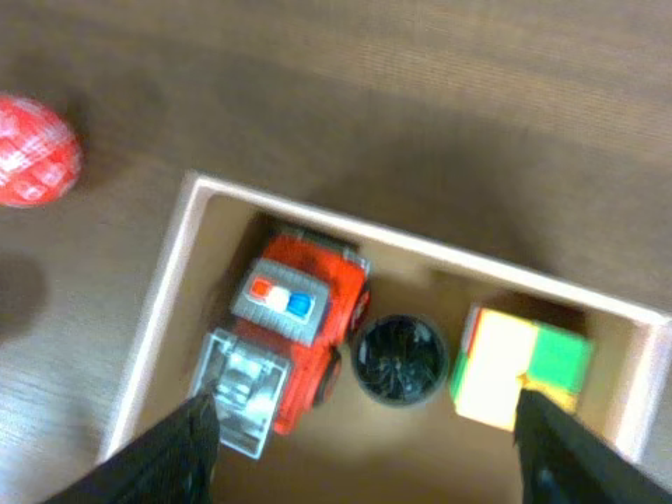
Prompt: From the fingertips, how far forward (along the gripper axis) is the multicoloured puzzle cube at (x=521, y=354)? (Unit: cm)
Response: 10.2 cm.

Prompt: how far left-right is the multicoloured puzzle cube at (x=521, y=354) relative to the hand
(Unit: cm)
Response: 7.8 cm to the right.

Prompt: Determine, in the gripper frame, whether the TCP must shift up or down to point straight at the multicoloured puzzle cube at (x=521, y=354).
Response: Down.

